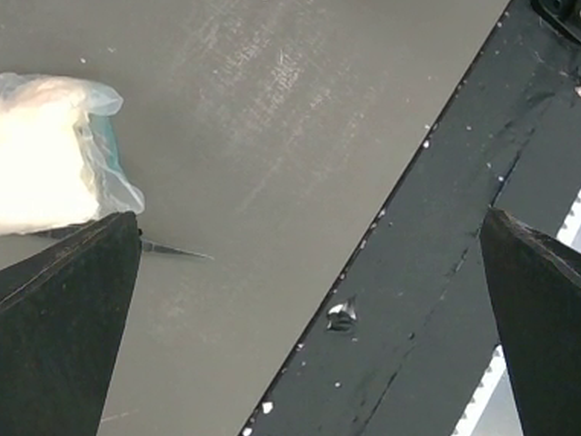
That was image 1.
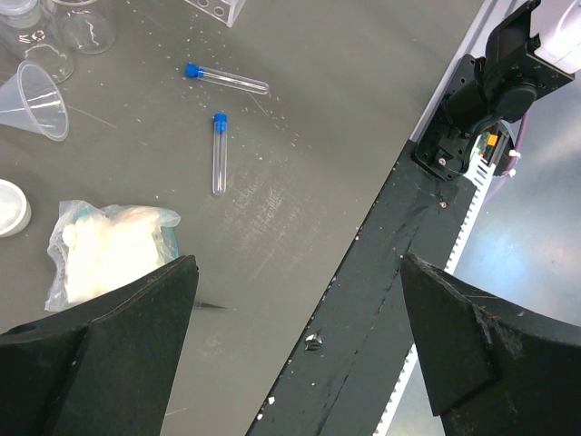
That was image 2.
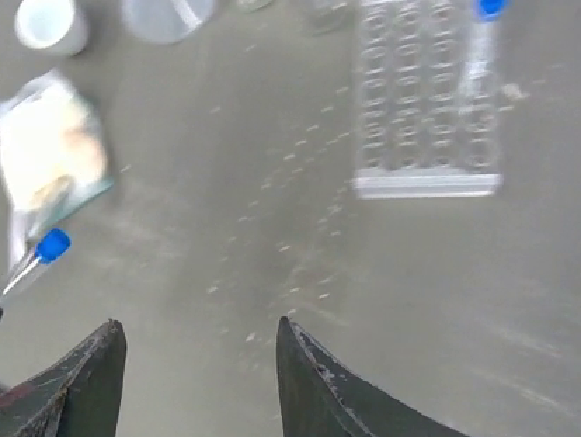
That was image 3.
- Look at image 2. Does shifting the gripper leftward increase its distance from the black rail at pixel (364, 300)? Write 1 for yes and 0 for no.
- 1
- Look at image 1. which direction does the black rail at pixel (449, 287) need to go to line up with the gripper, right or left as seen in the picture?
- Left
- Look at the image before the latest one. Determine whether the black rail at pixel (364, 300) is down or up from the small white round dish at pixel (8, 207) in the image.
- Down
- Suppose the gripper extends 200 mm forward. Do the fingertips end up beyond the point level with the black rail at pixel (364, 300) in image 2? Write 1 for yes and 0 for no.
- 1
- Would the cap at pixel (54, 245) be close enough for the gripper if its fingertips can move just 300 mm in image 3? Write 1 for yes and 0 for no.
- 1
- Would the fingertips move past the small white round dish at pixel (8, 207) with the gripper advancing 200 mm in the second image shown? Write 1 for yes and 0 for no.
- 1
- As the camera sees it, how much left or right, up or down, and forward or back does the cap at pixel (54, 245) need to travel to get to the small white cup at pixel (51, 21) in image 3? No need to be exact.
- 38 mm to the left, 165 mm up, 122 mm forward
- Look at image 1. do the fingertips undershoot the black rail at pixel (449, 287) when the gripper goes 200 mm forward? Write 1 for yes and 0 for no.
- 0
